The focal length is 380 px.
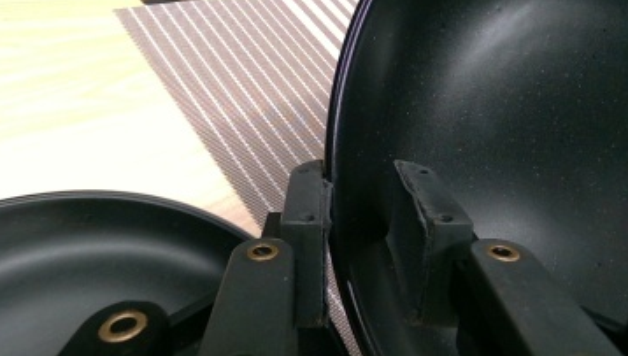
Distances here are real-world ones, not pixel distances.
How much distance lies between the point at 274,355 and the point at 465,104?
117 millimetres

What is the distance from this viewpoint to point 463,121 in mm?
136

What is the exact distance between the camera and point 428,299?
78 millimetres

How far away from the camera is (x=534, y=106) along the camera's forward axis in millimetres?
147

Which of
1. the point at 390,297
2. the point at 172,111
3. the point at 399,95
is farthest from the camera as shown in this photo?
the point at 172,111

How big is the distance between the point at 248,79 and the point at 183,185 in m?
0.106

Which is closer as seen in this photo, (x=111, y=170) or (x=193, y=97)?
(x=111, y=170)

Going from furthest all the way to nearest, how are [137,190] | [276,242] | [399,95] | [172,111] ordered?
[172,111] > [137,190] > [399,95] > [276,242]

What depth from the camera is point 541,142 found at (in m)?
0.148

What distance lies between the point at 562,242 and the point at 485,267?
4.14 inches

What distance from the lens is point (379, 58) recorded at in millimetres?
111

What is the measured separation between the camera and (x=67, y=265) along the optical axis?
169 mm

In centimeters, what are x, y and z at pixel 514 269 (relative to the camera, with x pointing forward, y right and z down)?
(6.5, 3.5, 1.6)

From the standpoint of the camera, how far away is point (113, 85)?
250mm

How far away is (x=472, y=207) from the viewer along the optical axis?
0.444 feet

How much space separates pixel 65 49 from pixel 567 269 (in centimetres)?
30.8

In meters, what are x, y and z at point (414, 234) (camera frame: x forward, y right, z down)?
(0.084, 0.022, 0.012)

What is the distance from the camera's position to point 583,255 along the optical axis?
5.81 inches

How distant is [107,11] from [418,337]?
30.7 cm

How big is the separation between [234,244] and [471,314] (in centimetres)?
13.0

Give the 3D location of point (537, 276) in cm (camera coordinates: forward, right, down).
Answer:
(6.3, 3.8, 1.7)

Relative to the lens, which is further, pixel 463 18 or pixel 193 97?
pixel 193 97

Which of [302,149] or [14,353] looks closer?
[14,353]
